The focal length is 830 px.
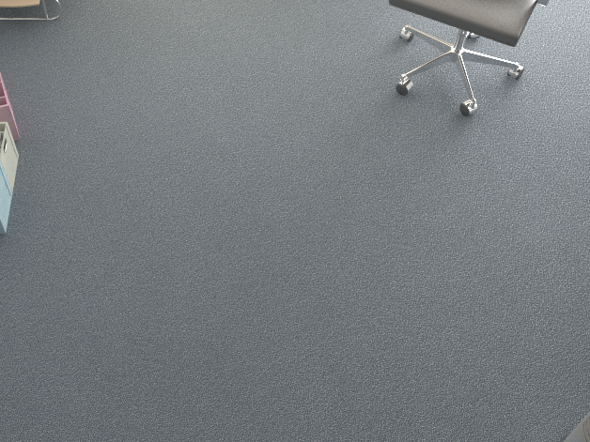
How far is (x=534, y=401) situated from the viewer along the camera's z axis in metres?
2.73

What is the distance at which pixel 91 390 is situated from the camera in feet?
8.71

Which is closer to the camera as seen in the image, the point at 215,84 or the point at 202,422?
the point at 202,422

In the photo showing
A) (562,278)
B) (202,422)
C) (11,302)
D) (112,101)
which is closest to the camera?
(202,422)

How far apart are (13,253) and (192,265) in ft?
2.10

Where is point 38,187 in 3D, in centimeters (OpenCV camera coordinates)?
(-97, -13, 312)

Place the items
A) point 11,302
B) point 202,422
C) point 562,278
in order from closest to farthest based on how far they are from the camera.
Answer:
point 202,422 < point 11,302 < point 562,278

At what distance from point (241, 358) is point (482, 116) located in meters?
1.47

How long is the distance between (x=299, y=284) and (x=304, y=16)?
141 cm

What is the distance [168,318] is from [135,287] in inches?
6.8

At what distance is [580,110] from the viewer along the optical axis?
3506 mm

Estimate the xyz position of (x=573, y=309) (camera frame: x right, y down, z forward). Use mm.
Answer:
(971, 309, 2942)

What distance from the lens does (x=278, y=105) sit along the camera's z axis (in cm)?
343

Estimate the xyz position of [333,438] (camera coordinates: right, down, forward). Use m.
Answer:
(0.12, 0.69, 2.61)

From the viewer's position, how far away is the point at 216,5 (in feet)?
12.4

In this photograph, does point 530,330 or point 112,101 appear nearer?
point 530,330

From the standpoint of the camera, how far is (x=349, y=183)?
322cm

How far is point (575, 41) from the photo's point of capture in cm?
375

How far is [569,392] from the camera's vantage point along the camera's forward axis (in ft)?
9.03

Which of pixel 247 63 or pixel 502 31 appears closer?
pixel 502 31

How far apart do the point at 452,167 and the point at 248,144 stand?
80 centimetres

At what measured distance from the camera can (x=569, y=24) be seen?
3.82 m

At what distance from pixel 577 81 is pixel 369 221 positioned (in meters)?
1.20
